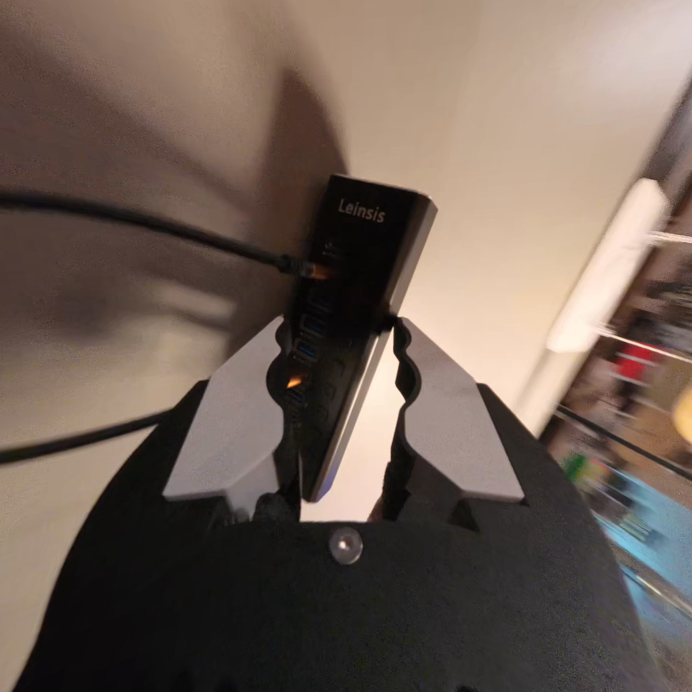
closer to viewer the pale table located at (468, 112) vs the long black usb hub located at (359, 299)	long black usb hub
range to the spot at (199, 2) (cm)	10
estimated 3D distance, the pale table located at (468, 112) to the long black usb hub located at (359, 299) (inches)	6
